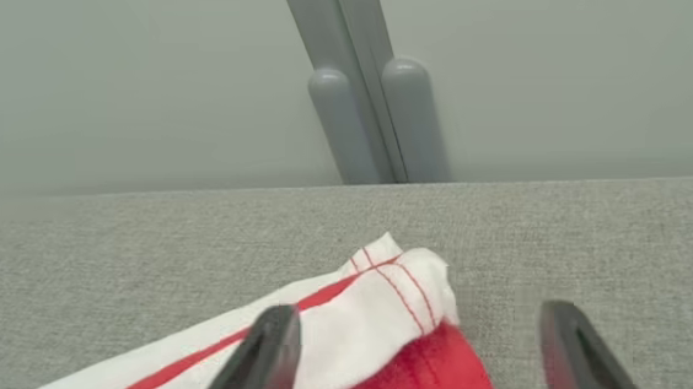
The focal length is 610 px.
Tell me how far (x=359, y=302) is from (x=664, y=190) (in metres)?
0.11

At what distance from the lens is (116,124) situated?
0.64 metres

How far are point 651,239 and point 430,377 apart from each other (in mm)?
84

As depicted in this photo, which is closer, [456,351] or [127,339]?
[456,351]

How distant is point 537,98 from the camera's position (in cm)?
50.5

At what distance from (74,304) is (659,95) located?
0.44 metres

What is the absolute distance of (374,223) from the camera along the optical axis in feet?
0.72

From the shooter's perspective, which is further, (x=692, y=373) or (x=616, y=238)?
(x=616, y=238)

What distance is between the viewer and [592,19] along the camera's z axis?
0.45 metres

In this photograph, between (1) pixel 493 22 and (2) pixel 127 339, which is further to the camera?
(1) pixel 493 22

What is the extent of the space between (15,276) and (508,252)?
191mm

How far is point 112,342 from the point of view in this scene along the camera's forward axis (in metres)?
0.20

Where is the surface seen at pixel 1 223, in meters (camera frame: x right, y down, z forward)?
(-0.154, 0.014, 0.285)

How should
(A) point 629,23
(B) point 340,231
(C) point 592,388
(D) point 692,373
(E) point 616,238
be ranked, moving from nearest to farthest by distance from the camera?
(C) point 592,388 → (D) point 692,373 → (E) point 616,238 → (B) point 340,231 → (A) point 629,23

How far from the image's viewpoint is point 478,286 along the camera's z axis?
0.597 feet

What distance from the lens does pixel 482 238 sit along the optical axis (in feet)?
0.66

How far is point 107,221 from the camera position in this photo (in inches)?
10.46

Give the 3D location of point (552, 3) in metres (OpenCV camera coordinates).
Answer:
(0.149, -0.137, 0.448)

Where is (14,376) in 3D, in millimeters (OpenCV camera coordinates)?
(-109, 60, 201)

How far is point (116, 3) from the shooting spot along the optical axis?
54.0cm

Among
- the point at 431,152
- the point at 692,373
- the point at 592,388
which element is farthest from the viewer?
the point at 431,152

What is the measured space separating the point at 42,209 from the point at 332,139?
0.33 meters

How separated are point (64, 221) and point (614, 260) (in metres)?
0.23
